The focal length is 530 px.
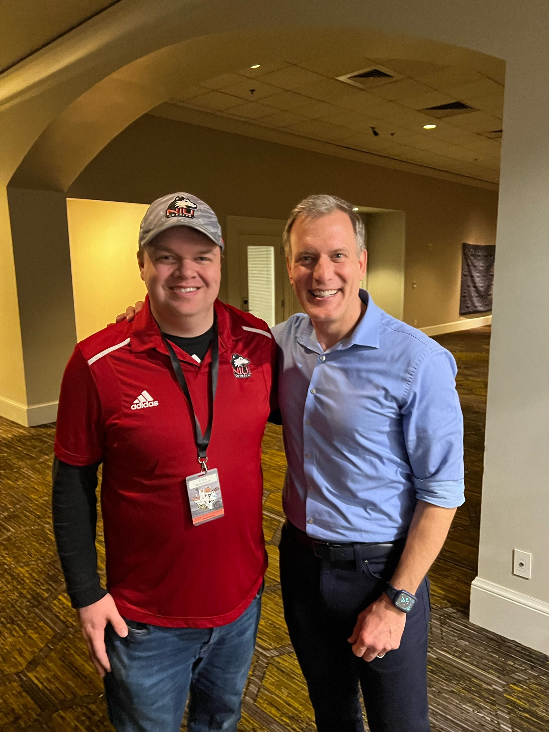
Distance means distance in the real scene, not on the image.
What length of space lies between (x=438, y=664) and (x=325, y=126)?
656cm

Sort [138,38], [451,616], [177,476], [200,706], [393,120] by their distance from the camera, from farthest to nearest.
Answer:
[393,120] > [138,38] > [451,616] > [200,706] > [177,476]

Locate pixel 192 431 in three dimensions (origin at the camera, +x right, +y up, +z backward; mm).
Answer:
(-180, -145, -1163)

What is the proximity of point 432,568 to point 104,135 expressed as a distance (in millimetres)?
4449

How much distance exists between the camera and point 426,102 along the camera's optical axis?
6039mm

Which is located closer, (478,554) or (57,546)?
(57,546)

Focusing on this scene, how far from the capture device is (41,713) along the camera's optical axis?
6.32 ft

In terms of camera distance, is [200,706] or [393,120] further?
[393,120]

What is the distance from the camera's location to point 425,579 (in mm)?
1334

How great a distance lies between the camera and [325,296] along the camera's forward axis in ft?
4.00

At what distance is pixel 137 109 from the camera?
14.6 feet

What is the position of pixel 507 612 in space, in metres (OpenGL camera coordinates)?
(1.00, -1.06, -2.28)

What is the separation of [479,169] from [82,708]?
36.2ft

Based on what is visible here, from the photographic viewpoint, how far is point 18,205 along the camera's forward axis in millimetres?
5109

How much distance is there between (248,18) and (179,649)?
3106 millimetres

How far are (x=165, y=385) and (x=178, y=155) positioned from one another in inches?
233

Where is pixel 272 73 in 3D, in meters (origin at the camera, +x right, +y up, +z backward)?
(-0.02, 2.74, -4.94)

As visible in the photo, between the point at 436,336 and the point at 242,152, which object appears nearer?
the point at 242,152

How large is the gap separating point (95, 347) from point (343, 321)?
566 mm

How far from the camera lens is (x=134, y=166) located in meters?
6.00

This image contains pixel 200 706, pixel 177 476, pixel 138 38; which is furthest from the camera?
pixel 138 38

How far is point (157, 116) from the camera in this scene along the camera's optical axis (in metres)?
6.11

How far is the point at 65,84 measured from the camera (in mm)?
4223
